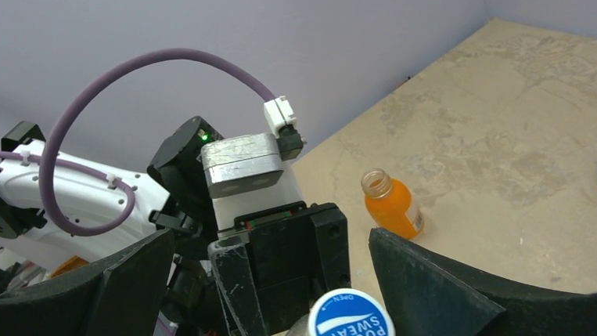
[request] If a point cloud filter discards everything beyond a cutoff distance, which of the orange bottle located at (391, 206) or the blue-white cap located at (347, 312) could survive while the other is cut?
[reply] the blue-white cap
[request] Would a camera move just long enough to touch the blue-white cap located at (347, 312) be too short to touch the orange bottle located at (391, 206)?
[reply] yes
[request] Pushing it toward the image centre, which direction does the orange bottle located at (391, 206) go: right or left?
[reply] left
